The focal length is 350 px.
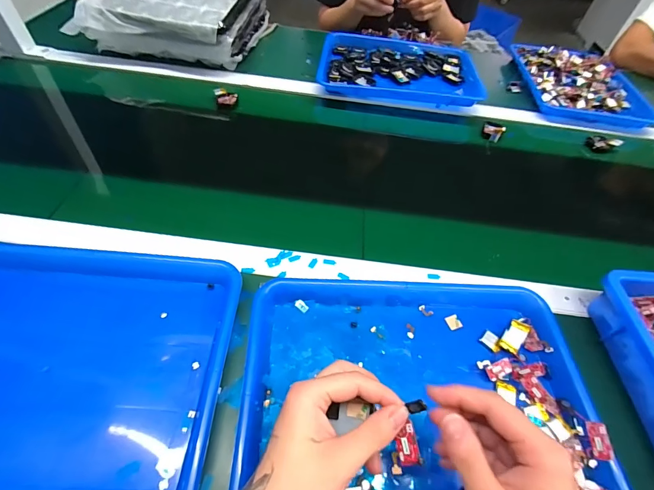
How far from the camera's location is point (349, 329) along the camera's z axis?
0.378 meters

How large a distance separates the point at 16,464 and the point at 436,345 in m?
0.518

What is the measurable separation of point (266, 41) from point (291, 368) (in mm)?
785

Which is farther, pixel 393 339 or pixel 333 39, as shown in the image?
pixel 333 39

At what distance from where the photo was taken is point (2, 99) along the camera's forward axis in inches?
26.41

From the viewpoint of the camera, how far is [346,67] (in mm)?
695

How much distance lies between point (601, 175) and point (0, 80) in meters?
1.679

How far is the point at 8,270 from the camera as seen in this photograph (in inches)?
16.14

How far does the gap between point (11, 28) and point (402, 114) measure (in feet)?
2.472

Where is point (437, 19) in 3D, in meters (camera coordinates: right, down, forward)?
(0.262, -0.536, 0.818)

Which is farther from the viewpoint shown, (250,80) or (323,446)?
(250,80)

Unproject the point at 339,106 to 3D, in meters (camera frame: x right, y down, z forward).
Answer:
(0.025, -0.289, 0.717)

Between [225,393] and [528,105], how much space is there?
80.6cm

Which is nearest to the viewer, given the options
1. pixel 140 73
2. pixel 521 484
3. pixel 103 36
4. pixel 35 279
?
pixel 521 484

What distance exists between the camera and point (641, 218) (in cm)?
115.1

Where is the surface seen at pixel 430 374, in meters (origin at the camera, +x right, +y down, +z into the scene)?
(0.107, 0.134, 0.358)

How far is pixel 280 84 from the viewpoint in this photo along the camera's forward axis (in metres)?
0.676

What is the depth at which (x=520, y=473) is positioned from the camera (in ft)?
0.705

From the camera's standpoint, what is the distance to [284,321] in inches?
14.81

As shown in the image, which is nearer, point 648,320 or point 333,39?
point 648,320

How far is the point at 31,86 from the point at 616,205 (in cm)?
168.8

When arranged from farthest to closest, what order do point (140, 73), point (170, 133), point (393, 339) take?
point (170, 133) > point (140, 73) > point (393, 339)

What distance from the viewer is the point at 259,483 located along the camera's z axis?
0.703 ft
